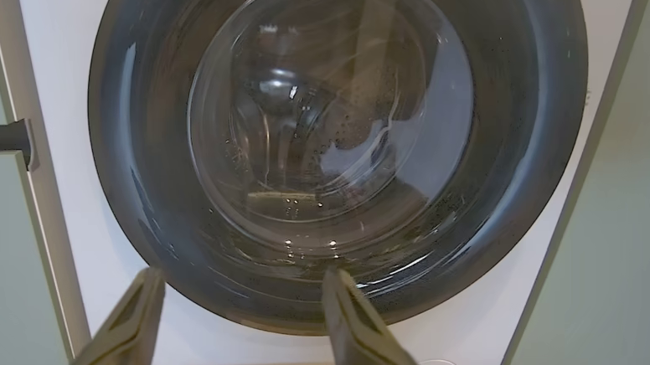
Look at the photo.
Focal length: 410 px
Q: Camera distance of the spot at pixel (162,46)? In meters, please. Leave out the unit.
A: 0.371
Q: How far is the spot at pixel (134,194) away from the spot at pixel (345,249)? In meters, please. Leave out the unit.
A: 0.255
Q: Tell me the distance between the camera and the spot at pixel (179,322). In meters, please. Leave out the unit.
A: 0.509
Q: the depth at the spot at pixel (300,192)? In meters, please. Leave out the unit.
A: 0.487
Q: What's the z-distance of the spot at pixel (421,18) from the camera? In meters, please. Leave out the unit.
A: 0.427
